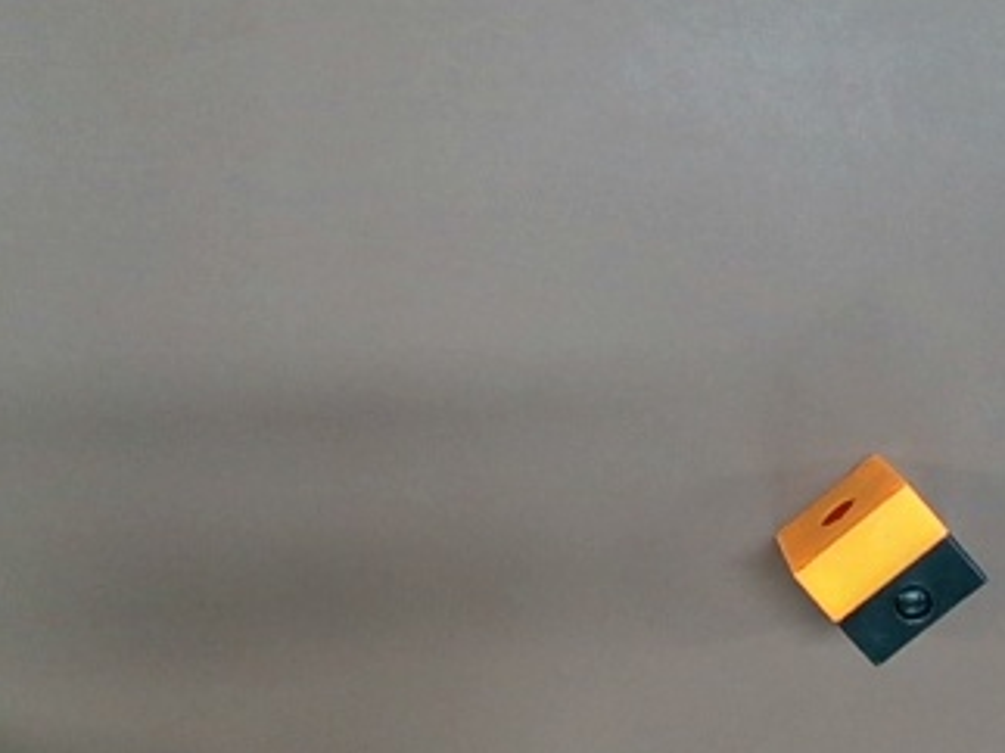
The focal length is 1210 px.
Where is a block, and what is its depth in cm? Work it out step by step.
Position in the image: (872, 555)
Opposite edges: (822, 494), (930, 624)
Apparent size = sqrt((930 - 822)**2 + (624 - 494)**2) = 169 px
Physical size ~ 8.7 cm
Distance = focal length * physical size / apparent size = 1210 * 8.7 / 169 = 62.3 cm
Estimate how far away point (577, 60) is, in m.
0.614
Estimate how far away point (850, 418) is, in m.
0.645
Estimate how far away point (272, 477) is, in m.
0.667
